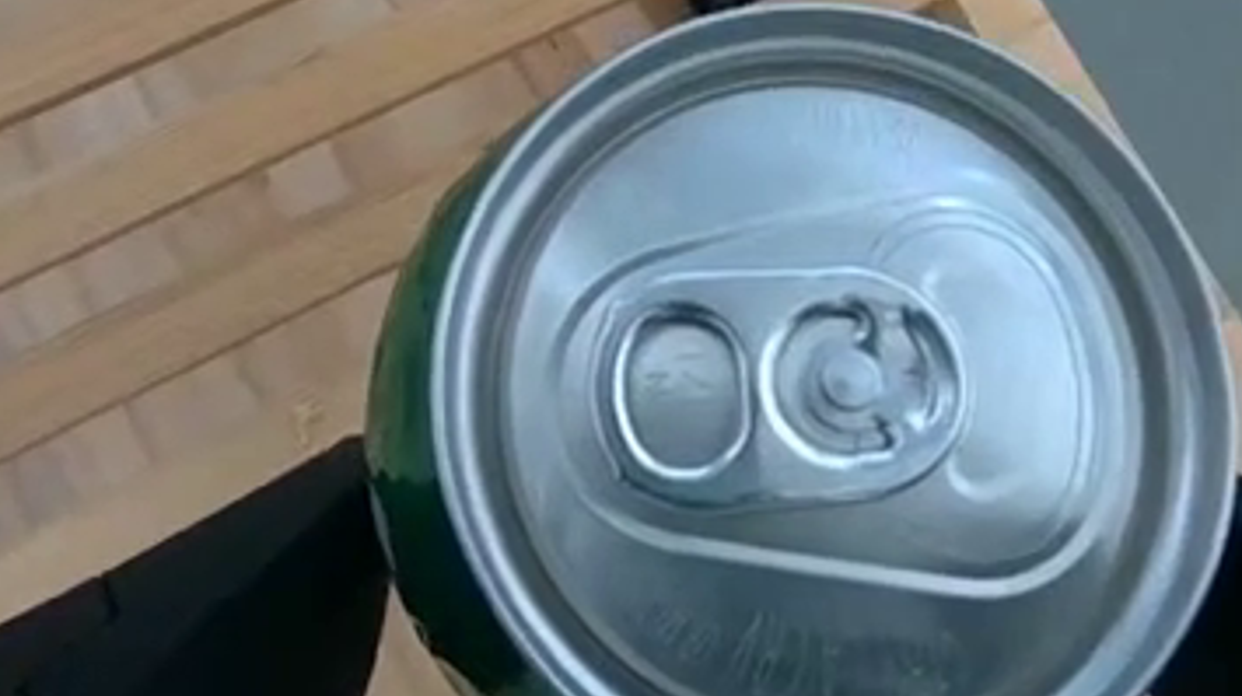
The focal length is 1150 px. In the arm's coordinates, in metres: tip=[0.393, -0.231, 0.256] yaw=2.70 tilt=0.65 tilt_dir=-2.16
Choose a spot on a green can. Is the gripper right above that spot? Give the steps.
Green can: at (809, 424)
Going straight down, the gripper lands at: (764, 478)
Error right in the image ≈ -0.004 m
Error up in the image ≈ 0.000 m
Image right, in the arm's axes = (cos(yaw), sin(yaw)) = (cos(2.70), sin(2.70)) = (-0.904, 0.427)
Image up, in the arm's axes = (-sin(yaw), cos(yaw)) = (-0.427, -0.904)
Move = error right × image right + error up × image up = -0.004 × (-0.904, 0.427) + 0.000 × (-0.427, -0.904) = (0.004, -0.002) m
Goal = tip + move = (0.393, -0.231) + (0.004, -0.002) = (0.397, -0.233) m
Length of the move = √(0.004² + (-0.002)²) = 0.004 m
Lined up (within 0.02 m)? 0.004 < 0.02, so yes
